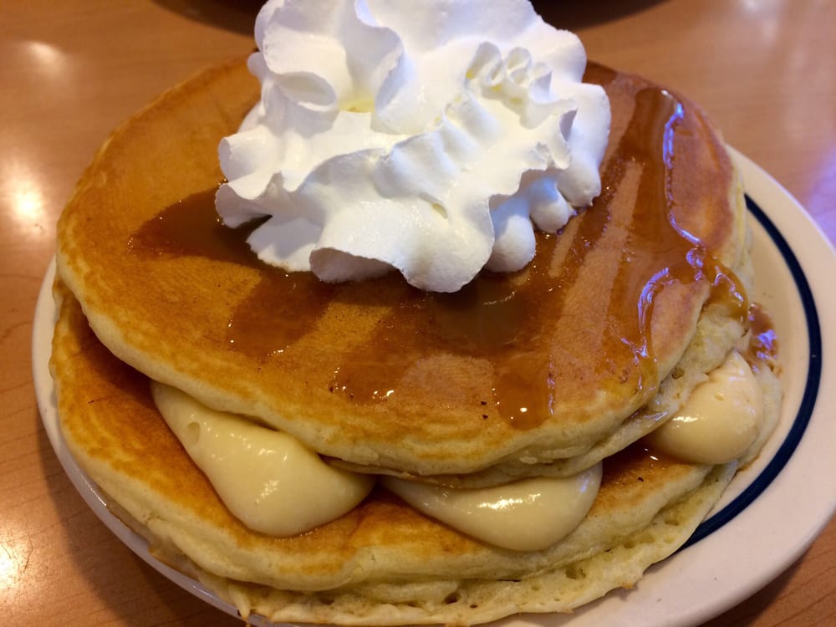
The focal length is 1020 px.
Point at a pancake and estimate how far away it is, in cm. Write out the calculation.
Pixel: (403, 333)
Endpoints: (62, 277), (744, 313)
Size in the image = √((744 - 62)² + (313 - 277)²) = 683 px
Actual size ≈ 14.5 cm
Depth = focal length × actual size / size in the image = 1020 × 14.5 / 683 = 21.7 cm
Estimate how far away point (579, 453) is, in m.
0.20
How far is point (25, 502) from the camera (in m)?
0.25
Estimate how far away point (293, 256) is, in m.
0.23
